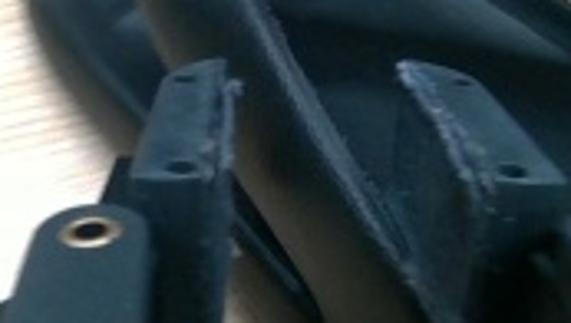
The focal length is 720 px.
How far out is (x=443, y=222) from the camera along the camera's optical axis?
0.279ft

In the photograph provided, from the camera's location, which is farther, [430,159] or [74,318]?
[430,159]

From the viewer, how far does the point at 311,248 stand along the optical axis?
0.10m

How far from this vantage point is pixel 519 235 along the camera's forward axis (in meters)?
0.08

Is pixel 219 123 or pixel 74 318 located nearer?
pixel 74 318

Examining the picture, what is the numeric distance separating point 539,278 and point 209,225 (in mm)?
34

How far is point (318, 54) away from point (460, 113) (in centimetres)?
10.6

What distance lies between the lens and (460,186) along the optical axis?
80 millimetres

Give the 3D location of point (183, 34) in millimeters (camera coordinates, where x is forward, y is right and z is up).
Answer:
(130, -19, 24)

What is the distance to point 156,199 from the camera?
0.244 feet

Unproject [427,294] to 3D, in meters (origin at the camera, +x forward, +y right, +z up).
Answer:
(0.089, 0.017, -0.016)

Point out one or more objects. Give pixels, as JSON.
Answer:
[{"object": "strap", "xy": [321, 117]}]

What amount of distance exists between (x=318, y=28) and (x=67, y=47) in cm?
6.9

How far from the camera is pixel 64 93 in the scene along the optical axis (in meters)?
0.19

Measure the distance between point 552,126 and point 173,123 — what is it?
0.13 meters

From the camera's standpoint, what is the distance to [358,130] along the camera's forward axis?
0.17 metres

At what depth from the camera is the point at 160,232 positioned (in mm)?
75
